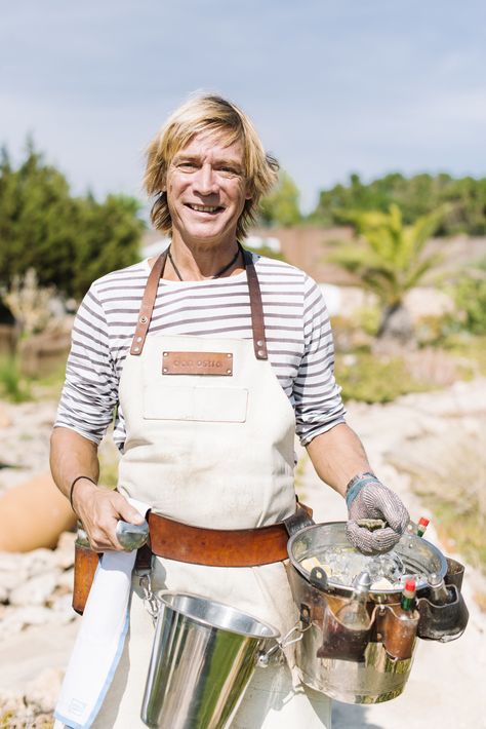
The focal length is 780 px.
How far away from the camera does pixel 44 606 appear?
4.29 meters

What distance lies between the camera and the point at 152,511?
6.09ft

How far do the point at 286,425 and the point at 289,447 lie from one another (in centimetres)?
7

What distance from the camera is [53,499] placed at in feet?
16.4

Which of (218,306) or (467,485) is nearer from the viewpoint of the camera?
(218,306)

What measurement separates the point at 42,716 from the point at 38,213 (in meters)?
12.6

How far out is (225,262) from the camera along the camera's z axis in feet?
6.66

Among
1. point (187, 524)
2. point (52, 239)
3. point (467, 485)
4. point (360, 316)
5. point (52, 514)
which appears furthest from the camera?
point (360, 316)

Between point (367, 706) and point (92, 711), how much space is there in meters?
1.92

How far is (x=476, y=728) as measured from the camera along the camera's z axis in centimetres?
323

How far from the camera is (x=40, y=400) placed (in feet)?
33.4

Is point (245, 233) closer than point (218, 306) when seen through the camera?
No

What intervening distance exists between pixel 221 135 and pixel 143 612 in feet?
3.87

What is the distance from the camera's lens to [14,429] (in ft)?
27.7

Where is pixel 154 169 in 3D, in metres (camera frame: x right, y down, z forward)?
(-0.24, -0.52, 2.09)

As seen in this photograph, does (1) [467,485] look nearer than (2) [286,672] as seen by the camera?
No

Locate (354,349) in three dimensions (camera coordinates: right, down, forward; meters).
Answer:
(2.14, -0.29, 15.10)

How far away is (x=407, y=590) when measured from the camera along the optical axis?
5.11 feet

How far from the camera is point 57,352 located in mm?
12273

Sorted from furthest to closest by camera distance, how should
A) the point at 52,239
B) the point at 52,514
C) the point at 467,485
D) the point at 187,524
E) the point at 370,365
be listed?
the point at 52,239 > the point at 370,365 > the point at 467,485 > the point at 52,514 > the point at 187,524

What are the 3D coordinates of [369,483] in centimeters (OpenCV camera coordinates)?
(30, 28, 183)

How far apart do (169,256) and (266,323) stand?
327 millimetres

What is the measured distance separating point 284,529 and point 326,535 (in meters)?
0.11
